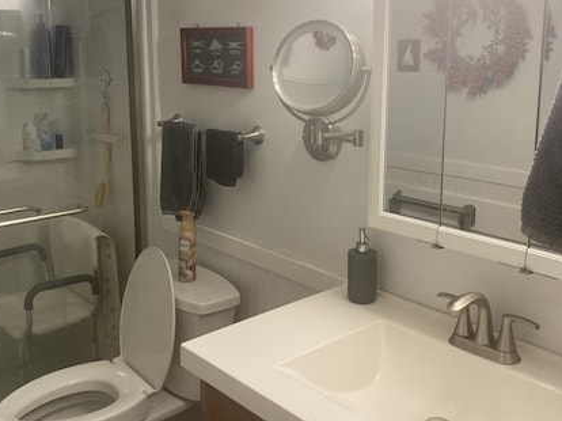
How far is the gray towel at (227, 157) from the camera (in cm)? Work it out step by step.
Endpoints: (224, 129), (224, 186)
Actual size ≈ 17.6 cm
Size in the image = 186 − 129 = 57 px
Focal length ≈ 670 px
Depth = focal length × actual size ÷ size in the image = 670 × 17.6 ÷ 57 = 206.9 cm
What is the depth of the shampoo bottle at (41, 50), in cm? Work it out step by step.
Endpoints: (38, 15), (40, 79)
Actual size ≈ 23.4 cm
Size in the image = √((40 − 38)² + (79 − 15)²) = 64 px
Depth = focal length × actual size ÷ size in the image = 670 × 23.4 ÷ 64 = 245.0 cm
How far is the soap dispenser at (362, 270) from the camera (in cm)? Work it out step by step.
Endpoints: (362, 227), (362, 305)
Actual size ≈ 19.0 cm
Size in the image = 305 − 227 = 78 px
Depth = focal length × actual size ÷ size in the image = 670 × 19.0 ÷ 78 = 163.2 cm
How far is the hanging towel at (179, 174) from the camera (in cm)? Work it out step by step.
Endpoints: (179, 119), (179, 217)
Actual size ≈ 32.4 cm
Size in the image = 217 − 119 = 98 px
Depth = focal length × actual size ÷ size in the image = 670 × 32.4 ÷ 98 = 221.5 cm
